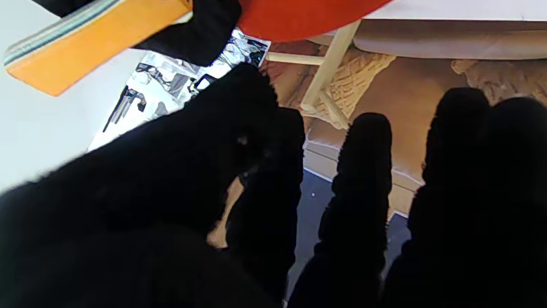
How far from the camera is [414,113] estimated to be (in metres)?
0.607

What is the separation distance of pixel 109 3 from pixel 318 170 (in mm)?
579

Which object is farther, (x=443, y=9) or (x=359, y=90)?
(x=359, y=90)

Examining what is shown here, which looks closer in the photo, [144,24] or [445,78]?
[144,24]

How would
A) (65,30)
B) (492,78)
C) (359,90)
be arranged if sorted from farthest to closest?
(359,90) > (492,78) > (65,30)

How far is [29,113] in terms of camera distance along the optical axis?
3.160 ft

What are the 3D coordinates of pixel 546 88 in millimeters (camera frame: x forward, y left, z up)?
(467, -358, 86)

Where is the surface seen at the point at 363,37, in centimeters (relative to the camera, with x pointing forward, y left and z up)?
(77.0, -18.8, 24.2)

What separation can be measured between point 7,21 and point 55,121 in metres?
0.265

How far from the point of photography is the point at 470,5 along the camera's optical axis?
1.404 ft

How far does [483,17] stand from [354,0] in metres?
0.326

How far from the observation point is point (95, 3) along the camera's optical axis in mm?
176

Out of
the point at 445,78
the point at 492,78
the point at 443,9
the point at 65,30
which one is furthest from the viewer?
the point at 445,78

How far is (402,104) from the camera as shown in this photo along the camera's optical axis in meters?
0.634

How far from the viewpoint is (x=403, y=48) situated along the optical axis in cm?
67.9

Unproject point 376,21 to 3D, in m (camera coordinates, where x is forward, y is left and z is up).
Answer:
(0.742, -0.208, 0.267)

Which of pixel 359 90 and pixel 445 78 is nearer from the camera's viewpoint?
pixel 445 78

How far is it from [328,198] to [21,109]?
763mm

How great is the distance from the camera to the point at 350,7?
20.6cm

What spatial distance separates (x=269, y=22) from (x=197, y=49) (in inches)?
1.63

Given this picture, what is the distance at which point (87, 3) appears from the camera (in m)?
0.178

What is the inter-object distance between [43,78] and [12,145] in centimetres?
92.3

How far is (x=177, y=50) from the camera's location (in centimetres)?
20.1
